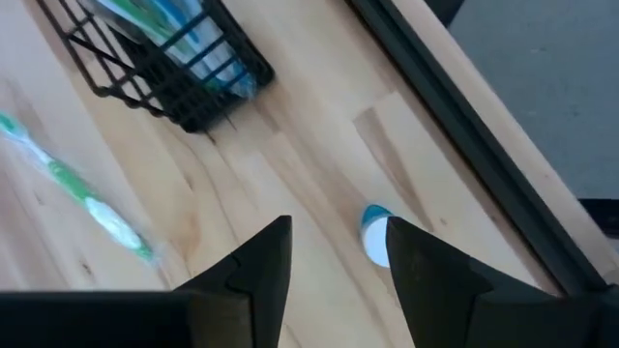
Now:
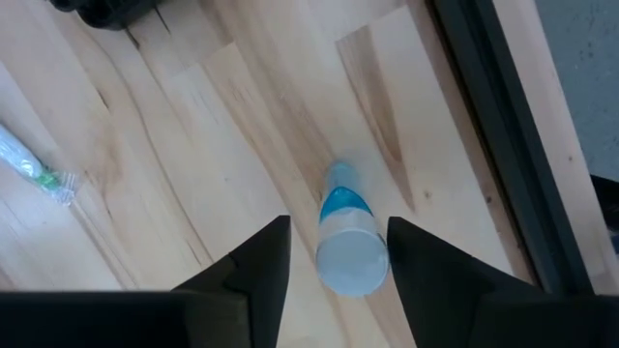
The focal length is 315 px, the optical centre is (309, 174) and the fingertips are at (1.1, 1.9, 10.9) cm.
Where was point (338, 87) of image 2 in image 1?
[359, 150]
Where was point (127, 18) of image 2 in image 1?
[207, 126]
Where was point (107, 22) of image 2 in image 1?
[198, 129]
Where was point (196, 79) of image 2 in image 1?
[256, 160]
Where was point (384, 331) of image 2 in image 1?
out of view
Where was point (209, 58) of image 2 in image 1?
[265, 144]
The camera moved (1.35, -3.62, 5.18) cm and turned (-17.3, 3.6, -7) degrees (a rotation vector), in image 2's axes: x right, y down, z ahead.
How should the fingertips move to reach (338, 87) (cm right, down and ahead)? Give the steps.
In image 1: (359, 150)
Lens distortion: small
Without the rotation = (359, 150) rotated by (17.3, -3.6, 7) degrees = (350, 55)
Shift in y = 55 - 87 = -32 px
Pixels from centre = 55 - 174 = -119 px
Depth = (focal length * move down - pixels from centre * move ahead) / shift = (315 * (-3.62) - (-119) * 5.18) / (-32) = (-1140.3 - (-616.42)) / (-32) = -523.88 / (-32) = 16.4 cm
Right of the camera = (x - centre x) * depth / focal length = (338 - 309) * 16.4 / 315 = 1.5 cm
Down from the camera = (y - centre y) * depth / focal length = (87 - 174) * 16.4 / 315 = -4.5 cm
From the fingertips = (right, down, depth) - fingertips = (1.5, -4.5, 16.4) - (1.1, 1.9, 10.9) = (0.4, -6.4, 5.5) cm
Is that point where the fingertips would close? no
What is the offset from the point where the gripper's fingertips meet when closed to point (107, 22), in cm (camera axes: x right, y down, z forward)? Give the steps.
In image 1: (198, 129)
Lens distortion: small
Without the rotation = (198, 129) rotated by (17.3, -3.6, 7) degrees = (176, 5)
Shift in x = 176 - 107 = 69 px
Pixels from centre = 176 - 309 = -133 px
Depth = (focal length * move right - pixels from centre * move ahead) / shift = (315 * 1.35 - (-133) * 5.18) / 69 = (425.25 - (-688.94)) / 69 = 1114.19 / 69 = 16.1 cm
Right of the camera ≈ -10.5 cm
Down from the camera ≈ -7.9 cm
From the fingertips = (right, down, depth) - fingertips = (-10.5, -7.9, 16.1) - (1.1, 1.9, 10.9) = (-11.6, -9.8, 5.2) cm
Is that point where the fingertips would close? no
